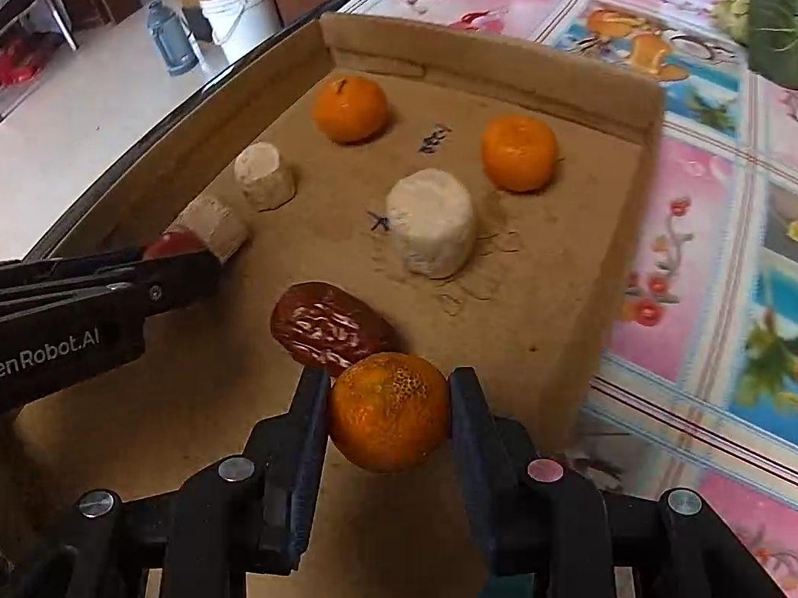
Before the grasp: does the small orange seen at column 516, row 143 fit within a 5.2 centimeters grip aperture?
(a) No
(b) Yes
b
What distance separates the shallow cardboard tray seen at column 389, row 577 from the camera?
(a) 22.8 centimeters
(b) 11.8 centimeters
b
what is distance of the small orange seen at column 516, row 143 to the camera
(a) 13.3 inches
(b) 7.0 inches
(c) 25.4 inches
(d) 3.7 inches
b
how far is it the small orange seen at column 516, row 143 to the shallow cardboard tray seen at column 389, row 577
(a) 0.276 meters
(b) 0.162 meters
b
